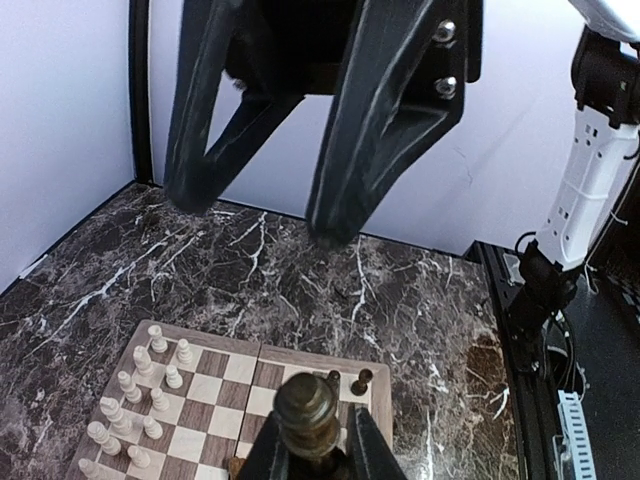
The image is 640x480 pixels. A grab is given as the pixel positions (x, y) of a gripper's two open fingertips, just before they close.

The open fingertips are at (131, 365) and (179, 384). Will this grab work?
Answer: No

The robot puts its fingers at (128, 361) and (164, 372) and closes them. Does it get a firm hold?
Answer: Yes

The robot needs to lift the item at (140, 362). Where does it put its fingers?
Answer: [[138, 382], [154, 352]]

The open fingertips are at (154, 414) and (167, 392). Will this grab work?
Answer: Yes

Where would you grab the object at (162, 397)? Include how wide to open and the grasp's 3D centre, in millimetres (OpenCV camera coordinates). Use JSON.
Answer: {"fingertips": [[153, 413], [167, 393]], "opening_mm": 26, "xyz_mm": [-141, 150, 276]}

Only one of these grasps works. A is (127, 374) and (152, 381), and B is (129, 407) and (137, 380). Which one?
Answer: B

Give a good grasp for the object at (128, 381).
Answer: [[118, 388], [148, 395]]

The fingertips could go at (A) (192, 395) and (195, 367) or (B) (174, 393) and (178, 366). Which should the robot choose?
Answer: B

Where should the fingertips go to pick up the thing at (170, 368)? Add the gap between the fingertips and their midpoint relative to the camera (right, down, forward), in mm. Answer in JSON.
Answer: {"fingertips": [[159, 373], [189, 386]], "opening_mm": 35, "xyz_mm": [-134, 134, 299]}

